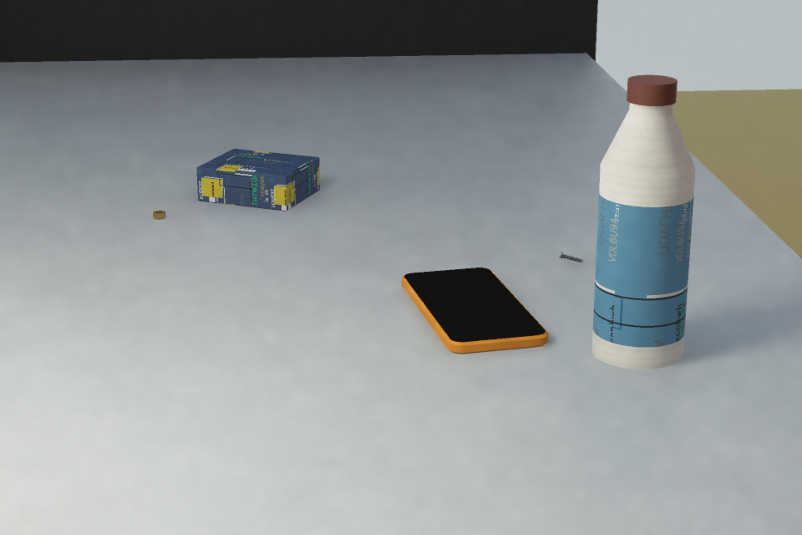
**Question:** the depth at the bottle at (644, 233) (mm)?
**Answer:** Approximately 901 mm

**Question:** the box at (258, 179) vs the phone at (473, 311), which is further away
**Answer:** The box

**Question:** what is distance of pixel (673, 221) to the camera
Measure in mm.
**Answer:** Approximately 901 mm

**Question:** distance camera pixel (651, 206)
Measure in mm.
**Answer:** Approximately 895 mm

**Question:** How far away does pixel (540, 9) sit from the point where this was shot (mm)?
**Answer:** Approximately 1901 mm

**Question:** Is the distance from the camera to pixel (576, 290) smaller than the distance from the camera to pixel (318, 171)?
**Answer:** Yes

